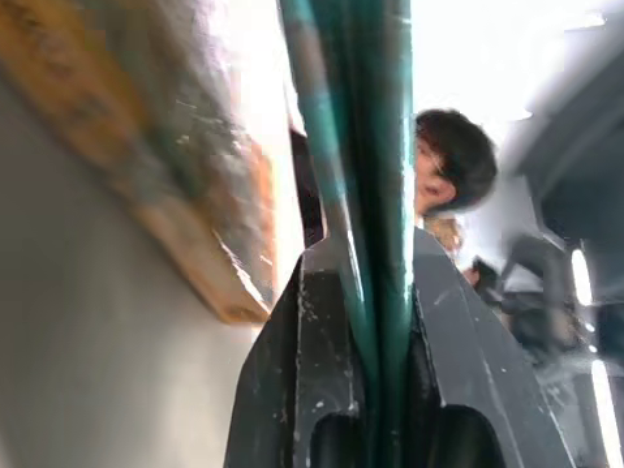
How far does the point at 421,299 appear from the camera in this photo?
0.067 m

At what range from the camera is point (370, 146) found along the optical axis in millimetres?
60

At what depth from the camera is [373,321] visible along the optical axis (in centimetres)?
6.5

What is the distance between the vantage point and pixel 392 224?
62 mm

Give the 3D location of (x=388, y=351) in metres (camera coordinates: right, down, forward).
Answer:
(0.010, 0.015, 0.066)

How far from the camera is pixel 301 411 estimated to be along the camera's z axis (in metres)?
0.057

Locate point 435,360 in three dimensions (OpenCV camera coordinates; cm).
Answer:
(1.4, 1.5, 6.0)

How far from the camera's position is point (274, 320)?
0.218ft

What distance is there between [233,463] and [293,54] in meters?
0.046

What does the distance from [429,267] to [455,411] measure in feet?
0.069

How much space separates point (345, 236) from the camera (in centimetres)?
6.2

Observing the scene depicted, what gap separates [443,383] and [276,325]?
2.1cm

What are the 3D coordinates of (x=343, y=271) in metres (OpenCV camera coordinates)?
(0.004, 0.005, 0.064)

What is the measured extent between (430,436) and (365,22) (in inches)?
1.90

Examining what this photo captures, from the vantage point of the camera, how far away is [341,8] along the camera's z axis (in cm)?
5.7

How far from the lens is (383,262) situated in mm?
64

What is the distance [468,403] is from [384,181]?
0.027 m
